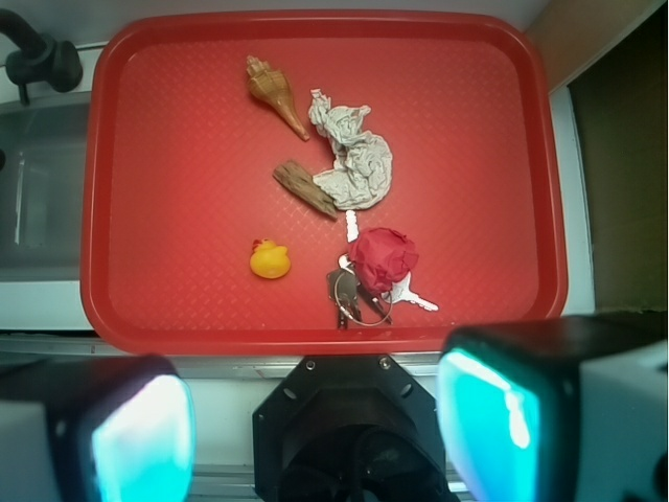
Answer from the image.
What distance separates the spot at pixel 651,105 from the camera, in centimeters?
Looks like 23.4cm.
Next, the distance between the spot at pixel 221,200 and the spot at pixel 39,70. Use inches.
roughly 7.7in
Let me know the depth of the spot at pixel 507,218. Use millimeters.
The spot at pixel 507,218 sits about 295mm away.
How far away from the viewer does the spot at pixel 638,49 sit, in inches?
The camera is 9.3in from the spot at pixel 638,49.
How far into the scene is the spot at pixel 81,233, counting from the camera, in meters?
Looks like 0.273m.
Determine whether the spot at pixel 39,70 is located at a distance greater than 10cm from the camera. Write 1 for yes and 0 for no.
1
